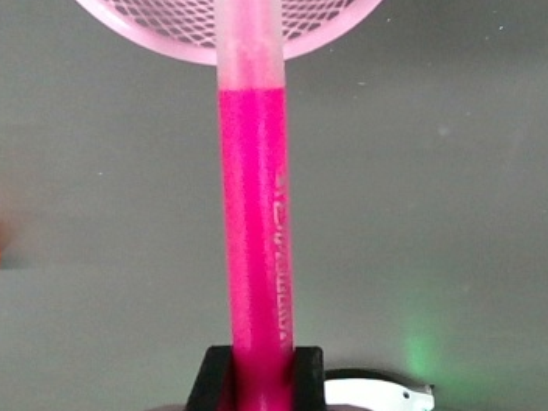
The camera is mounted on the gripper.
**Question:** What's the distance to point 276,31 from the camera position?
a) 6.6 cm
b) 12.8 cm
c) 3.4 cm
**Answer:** b) 12.8 cm

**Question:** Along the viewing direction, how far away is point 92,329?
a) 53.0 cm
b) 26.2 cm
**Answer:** a) 53.0 cm

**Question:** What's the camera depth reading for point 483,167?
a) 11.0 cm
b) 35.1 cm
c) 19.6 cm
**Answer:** b) 35.1 cm

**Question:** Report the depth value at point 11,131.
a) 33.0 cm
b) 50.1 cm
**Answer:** a) 33.0 cm

